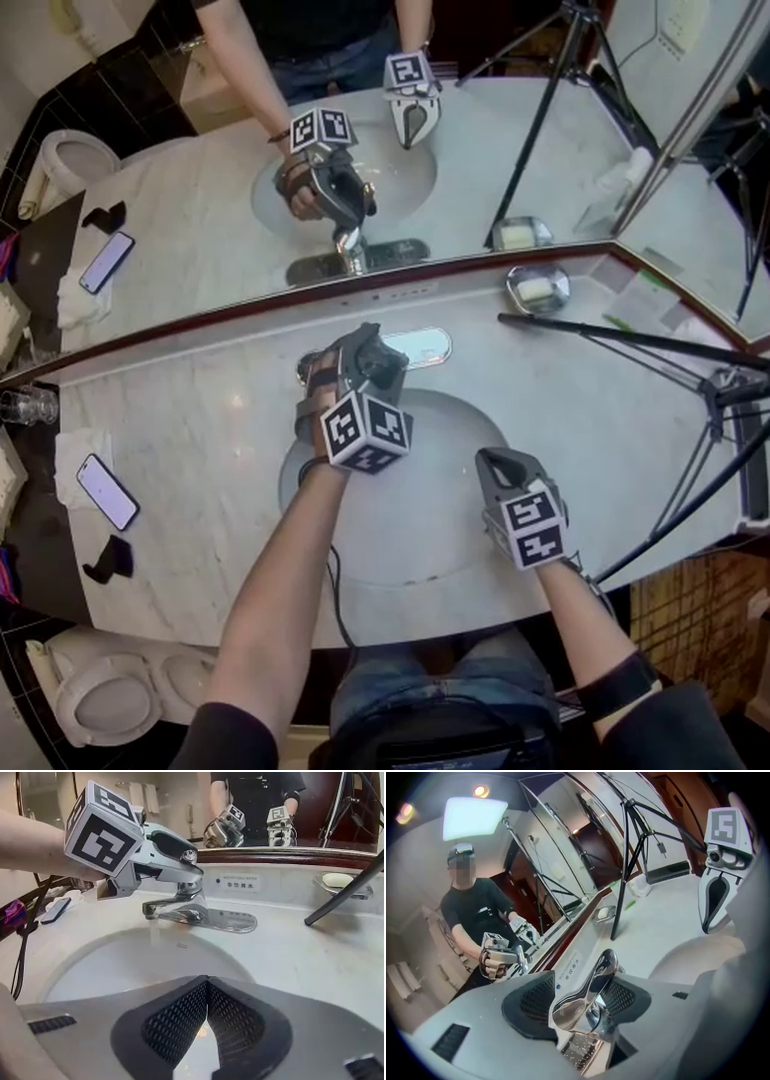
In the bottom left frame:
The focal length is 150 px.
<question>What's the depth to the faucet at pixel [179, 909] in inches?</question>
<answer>10.4 in</answer>
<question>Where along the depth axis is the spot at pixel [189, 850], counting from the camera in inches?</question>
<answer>9.4 in</answer>
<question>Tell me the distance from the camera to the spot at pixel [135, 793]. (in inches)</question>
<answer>47.3 in</answer>
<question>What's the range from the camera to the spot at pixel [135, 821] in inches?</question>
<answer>5.4 in</answer>
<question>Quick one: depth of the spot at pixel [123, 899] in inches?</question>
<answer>21.2 in</answer>
